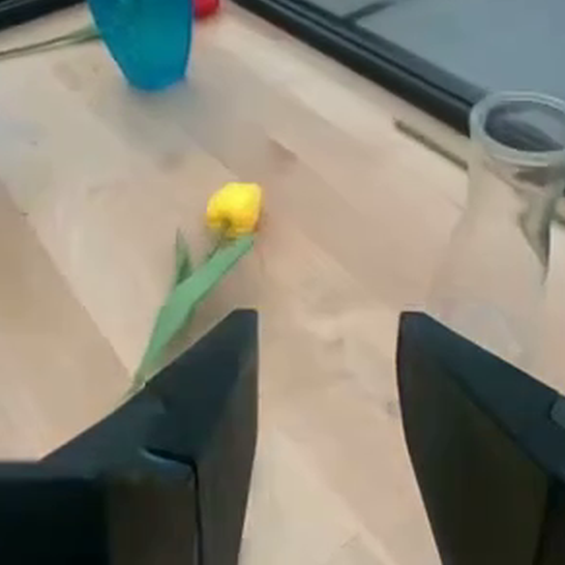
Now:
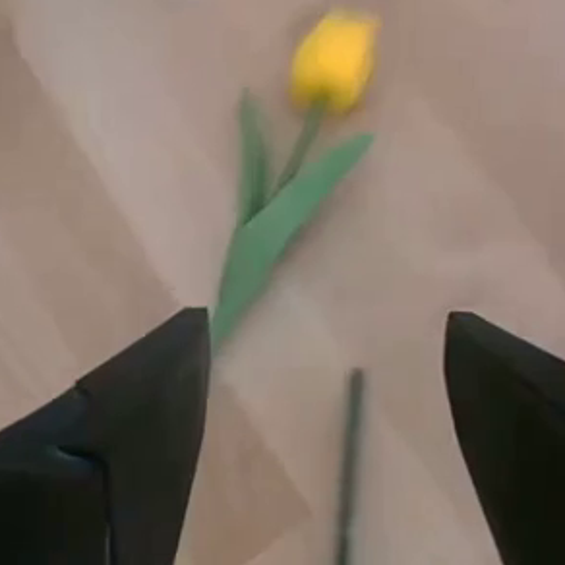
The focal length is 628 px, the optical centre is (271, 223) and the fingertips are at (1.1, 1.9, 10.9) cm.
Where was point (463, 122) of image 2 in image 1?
[325, 237]
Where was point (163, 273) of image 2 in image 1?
[110, 335]
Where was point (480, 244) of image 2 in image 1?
[340, 305]
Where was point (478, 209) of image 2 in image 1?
[338, 284]
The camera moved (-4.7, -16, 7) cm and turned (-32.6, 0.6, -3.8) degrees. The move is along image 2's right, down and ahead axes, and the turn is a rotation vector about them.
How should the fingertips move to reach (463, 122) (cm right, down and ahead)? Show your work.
Same point in image 1: (325, 237)
Lens distortion: small
With the camera's turn undone = (325, 237) rotated by (32.6, -0.6, 3.8) degrees = (339, -154)
Parallax in y = -154 - 122 = -276 px
Pixels from centre = -154 - 223 = -377 px
Depth = (focal length * move down - pixels from centre * move ahead) / parallax = (628 * (-16) - (-377) * 7) / (-276) = (-10048 - (-2639)) / (-276) = -7409 / (-276) = 26.8 cm
Right of the camera = (x - centre x) * depth / focal length = (463 - 271) * 26.8 / 628 = 8.2 cm
Down from the camera = (y - centre y) * depth / focal length = (122 - 223) * 26.8 / 628 = -4.3 cm
From the fingertips = (right, down, depth) - fingertips = (8.2, -4.3, 26.8) - (1.1, 1.9, 10.9) = (7.1, -6.2, 15.9) cm
Would closing now pinch that exact spot? no
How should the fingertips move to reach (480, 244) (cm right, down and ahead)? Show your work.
Same point in image 1: (340, 305)
Lens distortion: small
With the camera's turn undone = (340, 305) rotated by (32.6, -0.6, 3.8) degrees = (346, -67)
Parallax in y = -67 - 244 = -311 px
Pixels from centre = -67 - 223 = -290 px
Depth = (focal length * move down - pixels from centre * move ahead) / parallax = (628 * (-16) - (-290) * 7) / (-311) = (-10048 - (-2030)) / (-311) = -8018 / (-311) = 25.8 cm
Right of the camera = (x - centre x) * depth / focal length = (480 - 271) * 25.8 / 628 = 8.6 cm
Down from the camera = (y - centre y) * depth / focal length = (244 - 223) * 25.8 / 628 = 0.9 cm
From the fingertips = (right, down, depth) - fingertips = (8.6, 0.9, 25.8) - (1.1, 1.9, 10.9) = (7.5, -1.0, 14.9) cm
Would closing now pinch that exact spot? no
